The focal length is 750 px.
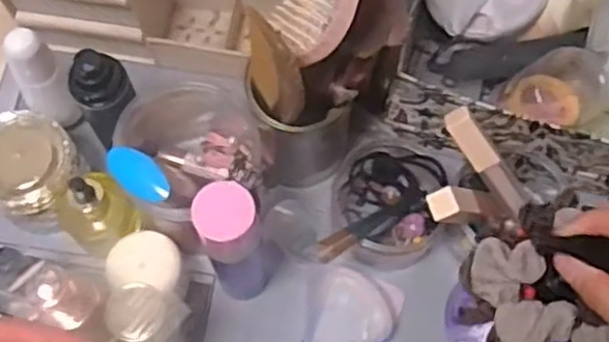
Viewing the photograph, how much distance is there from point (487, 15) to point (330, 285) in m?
0.23

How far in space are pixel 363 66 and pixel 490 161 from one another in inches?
4.49

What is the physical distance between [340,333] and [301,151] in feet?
0.44

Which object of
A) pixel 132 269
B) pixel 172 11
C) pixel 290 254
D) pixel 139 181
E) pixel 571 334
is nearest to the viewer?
pixel 571 334

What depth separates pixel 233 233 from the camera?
1.392 ft

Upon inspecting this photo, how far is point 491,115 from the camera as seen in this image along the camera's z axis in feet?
1.66

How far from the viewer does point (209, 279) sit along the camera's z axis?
556 mm

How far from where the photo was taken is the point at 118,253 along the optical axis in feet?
1.71

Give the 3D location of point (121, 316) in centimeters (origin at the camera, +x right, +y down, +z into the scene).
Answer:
(-10.7, 8.5, 43.5)

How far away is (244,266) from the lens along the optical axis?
0.56m

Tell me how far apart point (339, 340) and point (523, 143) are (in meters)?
0.19

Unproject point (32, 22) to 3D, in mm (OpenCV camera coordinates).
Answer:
(-213, -117, 588)

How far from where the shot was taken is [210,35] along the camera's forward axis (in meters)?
0.64

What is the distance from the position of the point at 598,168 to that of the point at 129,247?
13.04 inches

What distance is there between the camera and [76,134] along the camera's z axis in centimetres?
58.1

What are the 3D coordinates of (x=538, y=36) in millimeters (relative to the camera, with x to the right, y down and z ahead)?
(177, -101, 574)

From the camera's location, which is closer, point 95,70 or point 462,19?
point 95,70

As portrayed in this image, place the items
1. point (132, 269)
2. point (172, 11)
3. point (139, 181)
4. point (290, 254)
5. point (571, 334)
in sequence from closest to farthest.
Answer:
point (571, 334) → point (139, 181) → point (132, 269) → point (290, 254) → point (172, 11)

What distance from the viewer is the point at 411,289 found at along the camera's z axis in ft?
1.80

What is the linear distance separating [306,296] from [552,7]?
0.28m

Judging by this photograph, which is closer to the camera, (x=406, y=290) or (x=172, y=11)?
(x=406, y=290)

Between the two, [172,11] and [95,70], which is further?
[172,11]

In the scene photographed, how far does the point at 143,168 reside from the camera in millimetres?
459
